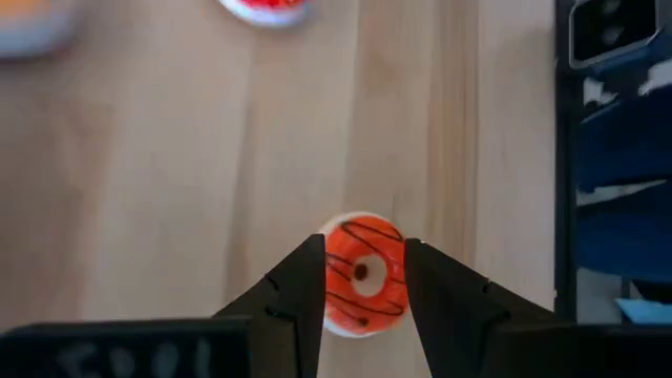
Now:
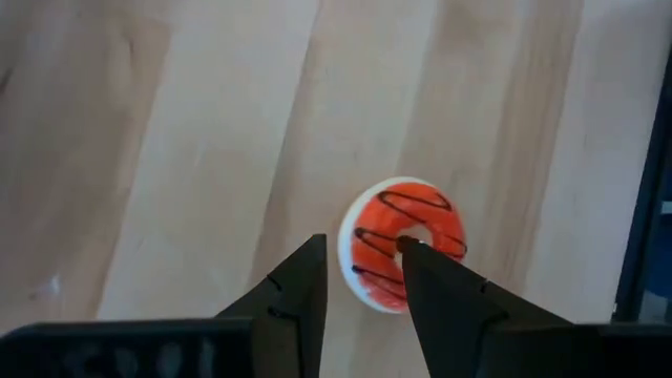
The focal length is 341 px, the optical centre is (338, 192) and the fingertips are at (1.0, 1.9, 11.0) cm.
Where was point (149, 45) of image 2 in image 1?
[96, 126]
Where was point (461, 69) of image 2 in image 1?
[384, 110]
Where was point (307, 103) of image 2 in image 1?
[251, 160]
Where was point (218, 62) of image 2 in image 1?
[163, 134]
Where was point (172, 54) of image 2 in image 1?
[118, 131]
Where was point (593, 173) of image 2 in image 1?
[514, 176]
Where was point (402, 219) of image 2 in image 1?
[361, 247]
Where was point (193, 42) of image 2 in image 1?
[137, 119]
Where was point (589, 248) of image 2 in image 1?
[523, 245]
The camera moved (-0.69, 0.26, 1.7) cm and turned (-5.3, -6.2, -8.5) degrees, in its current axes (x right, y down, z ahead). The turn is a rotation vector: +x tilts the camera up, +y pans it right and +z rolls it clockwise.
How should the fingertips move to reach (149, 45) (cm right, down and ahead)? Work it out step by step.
Match in image 1: (96, 126)
Lens distortion: small
Corrected for the turn = (96, 126) rotated by (5.3, 6.2, 8.5) degrees = (156, 67)
Parallax in y = 67 - 45 = 22 px
Pixels from centre = 67 - 192 = -125 px
Depth = (focal length · move down - pixels from centre · move ahead) / parallax = (341 · 0.26 - (-125) · 1.7) / 22 = (88.66 - (-212.5)) / 22 = 301.16 / 22 = 13.7 cm
Right of the camera = (x - centre x) · depth / focal length = (149 - 338) · 13.7 / 341 = -7.6 cm
Down from the camera = (y - centre y) · depth / focal length = (45 - 192) · 13.7 / 341 = -5.9 cm
Offset = (right, down, depth) - fingertips = (-7.6, -5.9, 13.7) - (1.0, 1.9, 11.0) = (-8.6, -7.8, 2.7) cm
Is that point where the fingertips would close? no
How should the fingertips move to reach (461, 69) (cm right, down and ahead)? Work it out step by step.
Match in image 1: (384, 110)
Lens distortion: small
Corrected for the turn = (384, 110) rotated by (5.3, 6.2, 8.5) degrees = (439, 85)
Parallax in x = 439 - 461 = -22 px
Pixels from centre = 439 - 338 = 101 px
Depth = (focal length · move right - pixels from centre · move ahead) / parallax = (341 · (-0.69) - 101 · 1.7) / (-22) = (-235.29 - 171.7) / (-22) = -406.99 / (-22) = 18.5 cm
Right of the camera = (x - centre x) · depth / focal length = (461 - 338) · 18.5 / 341 = 6.7 cm
Down from the camera = (y - centre y) · depth / focal length = (69 - 192) · 18.5 / 341 = -6.7 cm
Offset = (right, down, depth) - fingertips = (6.7, -6.7, 18.5) - (1.0, 1.9, 11.0) = (5.7, -8.6, 7.5) cm
Is that point where the fingertips would close? no
